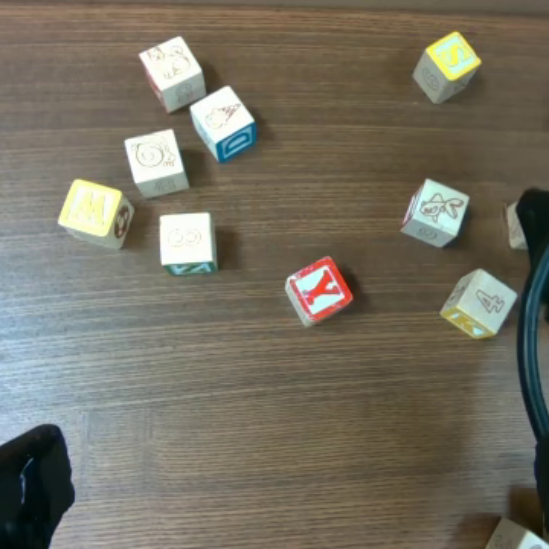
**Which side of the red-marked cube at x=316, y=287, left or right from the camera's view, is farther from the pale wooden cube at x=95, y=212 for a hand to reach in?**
right

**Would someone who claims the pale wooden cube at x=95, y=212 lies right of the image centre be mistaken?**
yes

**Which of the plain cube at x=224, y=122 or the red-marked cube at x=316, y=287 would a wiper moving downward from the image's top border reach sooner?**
the plain cube

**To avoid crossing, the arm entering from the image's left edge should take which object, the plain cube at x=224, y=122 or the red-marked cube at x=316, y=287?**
the plain cube

